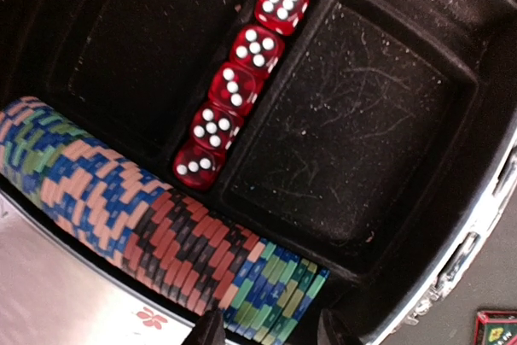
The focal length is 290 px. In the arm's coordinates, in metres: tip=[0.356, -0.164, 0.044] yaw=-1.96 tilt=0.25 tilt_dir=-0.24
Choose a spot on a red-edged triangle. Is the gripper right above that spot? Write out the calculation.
Red-edged triangle: at (501, 330)
Where the gripper would land: (271, 323)
Offset right in the picture ≈ 0.157 m
Offset up in the picture ≈ -0.063 m
Picture right, in the arm's axes = (cos(yaw), sin(yaw)) = (cos(-1.96), sin(-1.96)) = (-0.379, -0.925)
Picture up, in the arm's axes = (-sin(yaw), cos(yaw)) = (0.925, -0.379)
Move = offset right * picture right + offset up * picture up = 0.157 * (-0.379, -0.925) + (-0.063) * (0.925, -0.379) = (-0.118, -0.121) m
Goal = tip + move = (0.356, -0.164) + (-0.118, -0.121) = (0.238, -0.285) m
Distance to move = sqrt((-0.118)^2 + (-0.121)^2) = 0.169 m
Lined up (within 0.02 m)? 0.169 >= 0.02, so no
